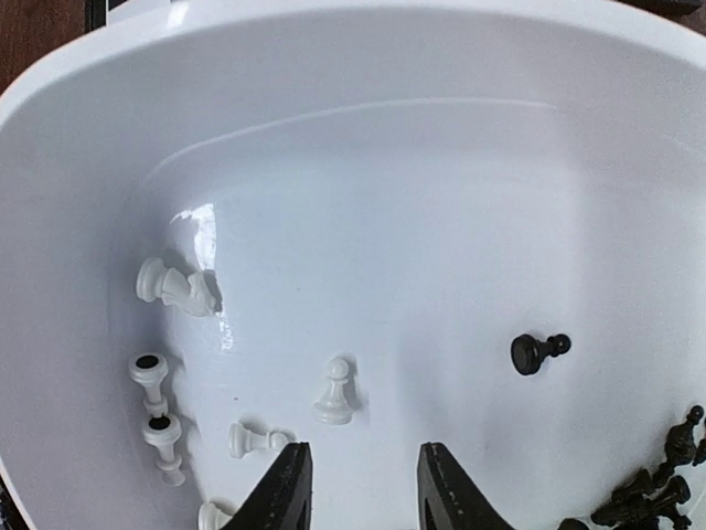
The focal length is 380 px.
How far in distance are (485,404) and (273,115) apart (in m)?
0.13

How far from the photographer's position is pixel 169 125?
96 millimetres

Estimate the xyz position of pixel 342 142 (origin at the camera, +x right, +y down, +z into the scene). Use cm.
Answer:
(-0.5, -4.0, 12.2)

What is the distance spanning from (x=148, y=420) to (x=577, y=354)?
189mm

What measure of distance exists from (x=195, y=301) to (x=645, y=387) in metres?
0.20

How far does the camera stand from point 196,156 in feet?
0.41

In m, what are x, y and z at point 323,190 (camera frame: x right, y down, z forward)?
(-0.012, -0.025, 0.130)

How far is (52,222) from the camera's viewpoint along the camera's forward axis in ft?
0.30

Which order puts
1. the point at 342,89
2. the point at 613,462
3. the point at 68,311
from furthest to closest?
the point at 613,462, the point at 68,311, the point at 342,89

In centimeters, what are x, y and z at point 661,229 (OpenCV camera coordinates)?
(13.0, -1.4, 12.4)

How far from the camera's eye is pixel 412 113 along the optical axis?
0.10 m

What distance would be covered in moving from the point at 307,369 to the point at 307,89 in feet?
0.33

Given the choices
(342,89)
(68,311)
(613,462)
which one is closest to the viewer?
(342,89)

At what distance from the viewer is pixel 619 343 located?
0.434 feet

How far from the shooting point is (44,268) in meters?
0.09

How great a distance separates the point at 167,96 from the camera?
0.258ft

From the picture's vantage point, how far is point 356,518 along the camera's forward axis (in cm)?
15.2

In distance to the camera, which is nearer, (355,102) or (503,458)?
(355,102)

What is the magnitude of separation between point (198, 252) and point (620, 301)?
0.17 metres

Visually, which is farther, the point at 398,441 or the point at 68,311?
the point at 398,441

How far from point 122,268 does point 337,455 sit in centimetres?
11.8

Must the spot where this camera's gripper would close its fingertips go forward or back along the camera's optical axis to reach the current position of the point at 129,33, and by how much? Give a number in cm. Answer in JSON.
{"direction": "back", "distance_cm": 3.9}

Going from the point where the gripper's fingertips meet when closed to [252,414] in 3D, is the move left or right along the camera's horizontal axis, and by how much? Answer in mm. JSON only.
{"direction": "left", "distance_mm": 47}

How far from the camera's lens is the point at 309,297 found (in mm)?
137

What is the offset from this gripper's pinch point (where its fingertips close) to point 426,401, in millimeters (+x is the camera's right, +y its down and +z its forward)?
(25, 1, 48)

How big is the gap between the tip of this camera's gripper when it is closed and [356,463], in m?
0.06

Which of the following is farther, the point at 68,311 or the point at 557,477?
the point at 557,477
